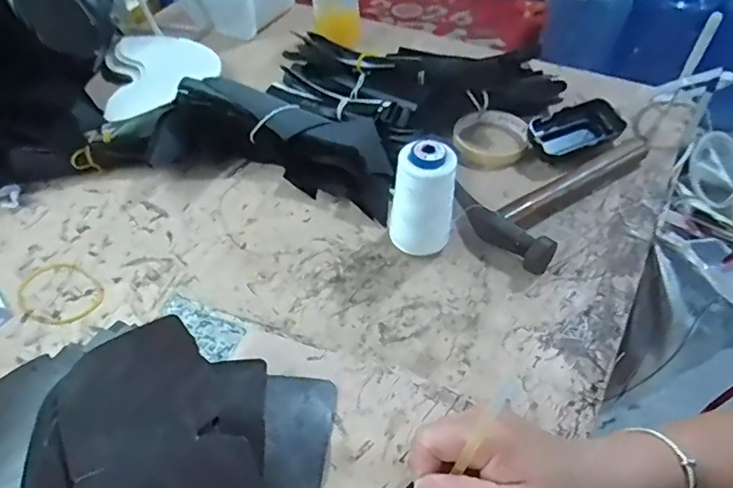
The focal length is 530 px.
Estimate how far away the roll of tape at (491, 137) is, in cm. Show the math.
Edges: (452, 141), (528, 141)
True size ≈ 8.7 cm
Size in pixels = 528 - 452 = 76 px
Distance from the camera = focal length * true size / size in pixels = 530 * 8.7 / 76 = 60.7 cm
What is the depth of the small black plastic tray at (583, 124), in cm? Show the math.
Edges: (531, 143), (620, 115)
True size ≈ 10.5 cm
Size in pixels = sqrt((620 - 531)^2 + (143 - 115)^2) = 93 px
Distance from the camera = focal length * true size / size in pixels = 530 * 10.5 / 93 = 59.8 cm
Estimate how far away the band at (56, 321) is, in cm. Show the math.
Edges: (15, 295), (104, 295)
True size ≈ 8.4 cm
Size in pixels = 104 - 15 = 89 px
Distance from the camera = focal length * true size / size in pixels = 530 * 8.4 / 89 = 50.0 cm
